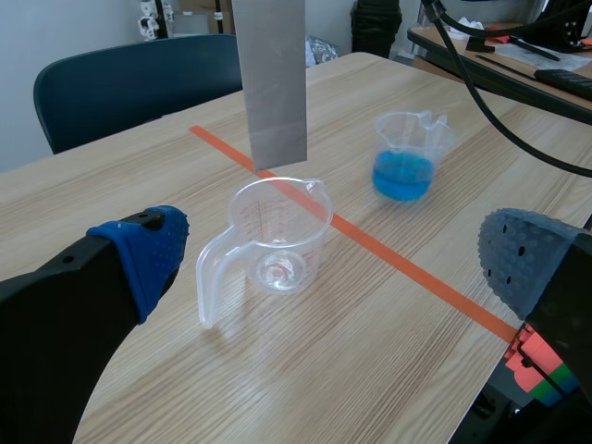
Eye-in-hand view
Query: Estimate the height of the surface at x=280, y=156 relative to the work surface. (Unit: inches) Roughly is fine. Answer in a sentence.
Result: Its height is 6 inches.
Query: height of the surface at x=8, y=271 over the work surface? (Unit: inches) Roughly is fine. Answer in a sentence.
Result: It's 0 inches up.
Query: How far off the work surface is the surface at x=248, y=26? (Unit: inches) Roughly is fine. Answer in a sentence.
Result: It's 9 inches up.
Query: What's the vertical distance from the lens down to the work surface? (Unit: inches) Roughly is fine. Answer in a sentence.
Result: It's 12 inches up.
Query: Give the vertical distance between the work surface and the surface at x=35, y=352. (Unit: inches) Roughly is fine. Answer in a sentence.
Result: Its height is 9 inches.
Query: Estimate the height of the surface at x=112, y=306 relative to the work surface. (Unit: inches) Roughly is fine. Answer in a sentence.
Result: Its height is 9 inches.
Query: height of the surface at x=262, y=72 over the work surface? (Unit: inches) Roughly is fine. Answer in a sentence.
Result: Its height is 8 inches.
